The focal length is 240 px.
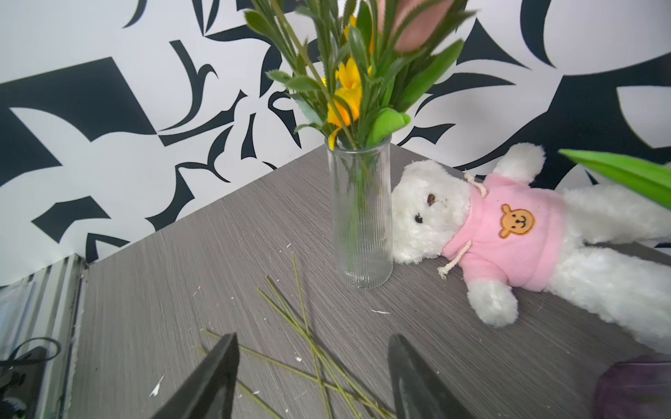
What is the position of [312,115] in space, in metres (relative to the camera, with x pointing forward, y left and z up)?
(0.204, 0.009, 0.078)

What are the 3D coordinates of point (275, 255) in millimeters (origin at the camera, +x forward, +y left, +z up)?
(402, 82, -71)

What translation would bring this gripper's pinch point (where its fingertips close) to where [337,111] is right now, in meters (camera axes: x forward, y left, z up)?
(0.090, -0.010, 0.124)

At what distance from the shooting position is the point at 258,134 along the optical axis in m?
0.620

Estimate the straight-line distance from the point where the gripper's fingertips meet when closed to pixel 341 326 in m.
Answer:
0.224

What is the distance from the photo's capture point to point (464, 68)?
0.415 meters

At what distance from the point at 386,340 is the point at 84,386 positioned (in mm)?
388

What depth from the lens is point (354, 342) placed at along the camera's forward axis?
0.936ft

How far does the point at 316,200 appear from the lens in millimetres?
489

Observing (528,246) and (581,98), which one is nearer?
(528,246)

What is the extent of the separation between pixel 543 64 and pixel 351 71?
1.126 ft

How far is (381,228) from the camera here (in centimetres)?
27.3

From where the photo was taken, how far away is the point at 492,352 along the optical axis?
254mm

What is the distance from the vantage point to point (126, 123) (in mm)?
463

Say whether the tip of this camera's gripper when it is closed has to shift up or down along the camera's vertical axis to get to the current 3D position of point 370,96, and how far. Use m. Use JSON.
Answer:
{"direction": "up", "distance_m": 0.128}

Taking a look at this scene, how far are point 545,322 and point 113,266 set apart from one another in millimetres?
684

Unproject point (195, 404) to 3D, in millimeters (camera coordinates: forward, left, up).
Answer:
(62, 34, -48)

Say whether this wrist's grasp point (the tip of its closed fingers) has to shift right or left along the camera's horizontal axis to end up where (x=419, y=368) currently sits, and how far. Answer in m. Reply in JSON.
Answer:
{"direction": "right", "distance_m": 0.029}

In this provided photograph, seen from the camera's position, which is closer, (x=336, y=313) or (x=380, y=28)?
(x=380, y=28)

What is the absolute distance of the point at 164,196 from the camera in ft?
1.830

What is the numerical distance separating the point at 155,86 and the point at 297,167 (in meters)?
0.324

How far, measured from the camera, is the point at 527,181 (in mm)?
301

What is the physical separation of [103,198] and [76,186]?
0.045 metres

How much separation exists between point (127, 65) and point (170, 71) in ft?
0.220

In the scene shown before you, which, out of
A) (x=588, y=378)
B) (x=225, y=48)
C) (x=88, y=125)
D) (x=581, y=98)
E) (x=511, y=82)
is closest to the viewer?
(x=588, y=378)

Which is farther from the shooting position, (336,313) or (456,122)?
(456,122)

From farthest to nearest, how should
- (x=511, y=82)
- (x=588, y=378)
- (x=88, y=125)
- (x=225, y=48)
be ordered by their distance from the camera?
1. (x=225, y=48)
2. (x=88, y=125)
3. (x=511, y=82)
4. (x=588, y=378)
